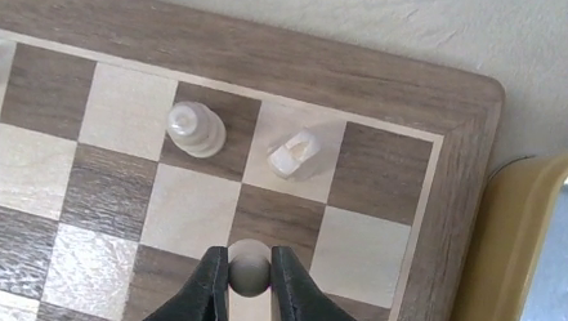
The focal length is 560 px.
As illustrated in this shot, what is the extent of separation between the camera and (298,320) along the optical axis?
0.301ft

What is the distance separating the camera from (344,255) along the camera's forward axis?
7.73 inches

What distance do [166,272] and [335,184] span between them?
0.222ft

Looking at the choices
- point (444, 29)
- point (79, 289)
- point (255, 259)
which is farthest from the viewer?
point (444, 29)

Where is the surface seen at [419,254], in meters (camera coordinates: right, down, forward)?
(0.047, 0.033, 0.196)

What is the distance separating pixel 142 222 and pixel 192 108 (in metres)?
0.06

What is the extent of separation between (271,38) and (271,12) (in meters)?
0.03

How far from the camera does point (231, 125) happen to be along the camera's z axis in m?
0.20

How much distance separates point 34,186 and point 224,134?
0.07 metres

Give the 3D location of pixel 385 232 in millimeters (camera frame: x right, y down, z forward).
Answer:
(35, 25, 197)

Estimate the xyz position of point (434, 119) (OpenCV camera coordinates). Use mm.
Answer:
(52, -14, 199)

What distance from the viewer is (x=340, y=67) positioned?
0.20 metres

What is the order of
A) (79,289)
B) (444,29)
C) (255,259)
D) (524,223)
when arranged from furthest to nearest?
(444,29) → (79,289) → (524,223) → (255,259)

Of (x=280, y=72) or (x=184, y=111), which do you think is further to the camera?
(x=280, y=72)

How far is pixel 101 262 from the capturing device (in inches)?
7.75

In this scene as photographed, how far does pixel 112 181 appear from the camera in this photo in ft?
0.65

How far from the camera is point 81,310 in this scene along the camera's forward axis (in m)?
0.20

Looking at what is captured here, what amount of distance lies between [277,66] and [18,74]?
9.4 cm

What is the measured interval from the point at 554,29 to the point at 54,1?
18.9cm

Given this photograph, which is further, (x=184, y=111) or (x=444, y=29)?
(x=444, y=29)

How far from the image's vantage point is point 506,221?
0.19 metres

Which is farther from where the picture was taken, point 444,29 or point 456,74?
point 444,29

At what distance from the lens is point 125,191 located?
0.20 meters
